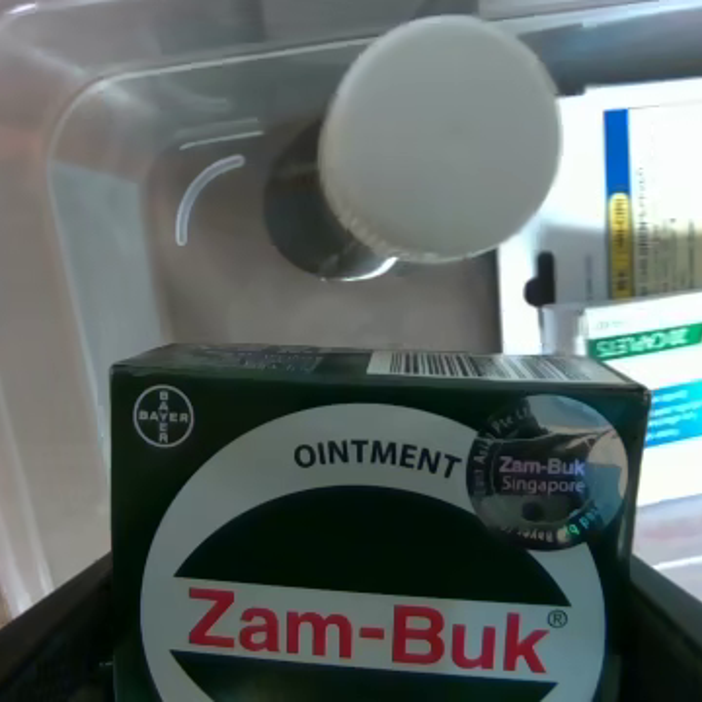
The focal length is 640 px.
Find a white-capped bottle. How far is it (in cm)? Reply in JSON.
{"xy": [443, 135], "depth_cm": 7.7}
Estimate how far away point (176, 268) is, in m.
0.19
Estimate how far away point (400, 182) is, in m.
0.08
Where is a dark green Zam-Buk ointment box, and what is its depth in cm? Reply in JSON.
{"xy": [377, 527], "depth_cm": 7.2}
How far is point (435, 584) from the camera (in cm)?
7.3
